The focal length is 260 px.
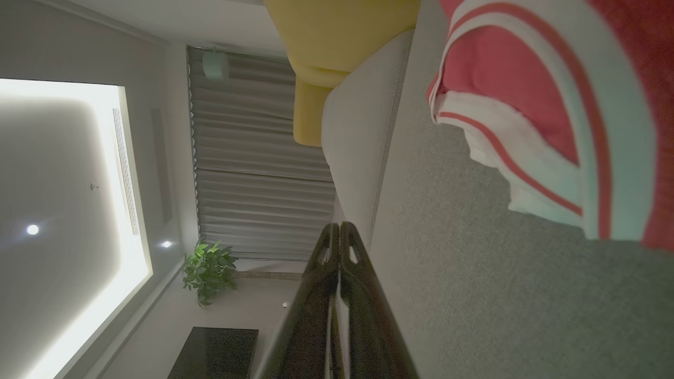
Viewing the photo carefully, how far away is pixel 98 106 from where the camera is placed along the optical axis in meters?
2.239

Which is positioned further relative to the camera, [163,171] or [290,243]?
[290,243]

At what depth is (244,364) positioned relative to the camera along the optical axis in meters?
2.449

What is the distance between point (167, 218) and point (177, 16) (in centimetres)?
259.4

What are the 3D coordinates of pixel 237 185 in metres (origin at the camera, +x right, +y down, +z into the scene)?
(-1.446, -0.374, 3.739)

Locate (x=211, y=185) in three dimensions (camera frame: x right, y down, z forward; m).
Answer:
(-1.796, -0.371, 3.702)

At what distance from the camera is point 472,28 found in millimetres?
114

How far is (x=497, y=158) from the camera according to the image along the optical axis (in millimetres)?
113

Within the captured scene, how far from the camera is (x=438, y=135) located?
0.236 meters

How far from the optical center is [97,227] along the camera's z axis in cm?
243.3

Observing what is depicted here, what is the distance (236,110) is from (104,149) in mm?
1533

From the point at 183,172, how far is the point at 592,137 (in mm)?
4118

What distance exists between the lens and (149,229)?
317.1 cm

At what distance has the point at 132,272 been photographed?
2.956 metres

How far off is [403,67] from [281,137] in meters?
3.289

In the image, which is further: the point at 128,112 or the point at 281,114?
the point at 281,114

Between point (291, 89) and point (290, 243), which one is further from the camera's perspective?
point (290, 243)

